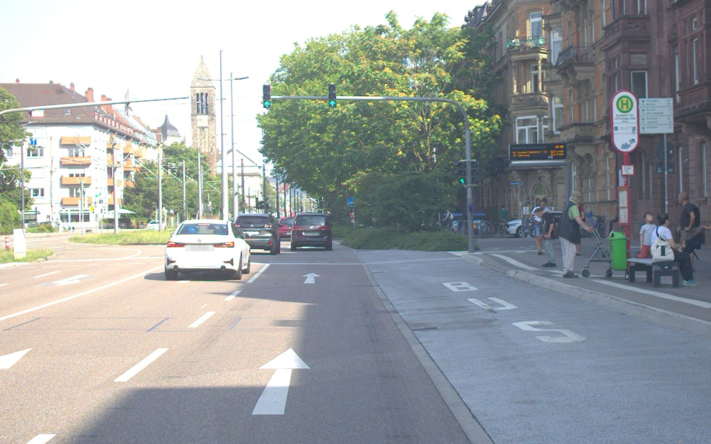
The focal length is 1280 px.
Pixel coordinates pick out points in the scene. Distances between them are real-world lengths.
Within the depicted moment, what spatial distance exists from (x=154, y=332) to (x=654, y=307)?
6.66 metres

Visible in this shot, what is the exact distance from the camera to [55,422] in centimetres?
952

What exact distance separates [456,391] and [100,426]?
338cm

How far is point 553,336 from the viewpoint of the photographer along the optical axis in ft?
50.2

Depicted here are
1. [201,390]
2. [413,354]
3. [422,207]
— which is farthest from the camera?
[422,207]

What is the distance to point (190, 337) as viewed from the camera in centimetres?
1640

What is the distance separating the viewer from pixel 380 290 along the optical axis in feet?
87.7

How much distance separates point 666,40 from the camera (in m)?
48.1

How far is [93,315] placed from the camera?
19880 millimetres

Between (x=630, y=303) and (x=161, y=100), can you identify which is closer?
(x=630, y=303)

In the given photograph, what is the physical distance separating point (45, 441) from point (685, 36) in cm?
4160

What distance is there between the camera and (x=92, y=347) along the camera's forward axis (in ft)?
49.6

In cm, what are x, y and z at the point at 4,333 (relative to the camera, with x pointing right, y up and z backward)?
(-464, -146, -1694)

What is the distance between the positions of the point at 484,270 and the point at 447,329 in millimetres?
15348

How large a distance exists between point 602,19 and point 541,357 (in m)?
50.4

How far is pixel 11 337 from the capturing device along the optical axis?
16.3 m

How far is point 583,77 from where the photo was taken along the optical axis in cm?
6172

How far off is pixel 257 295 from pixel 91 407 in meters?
14.7

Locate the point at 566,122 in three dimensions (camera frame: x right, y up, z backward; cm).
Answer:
(1133, 531, -6887)

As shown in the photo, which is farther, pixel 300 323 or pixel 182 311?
pixel 182 311

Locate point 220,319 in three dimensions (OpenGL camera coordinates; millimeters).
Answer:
(-2016, -1451, -19148)

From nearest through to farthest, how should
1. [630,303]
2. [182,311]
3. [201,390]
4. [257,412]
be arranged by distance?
[257,412]
[201,390]
[630,303]
[182,311]

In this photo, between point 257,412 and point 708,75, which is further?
point 708,75
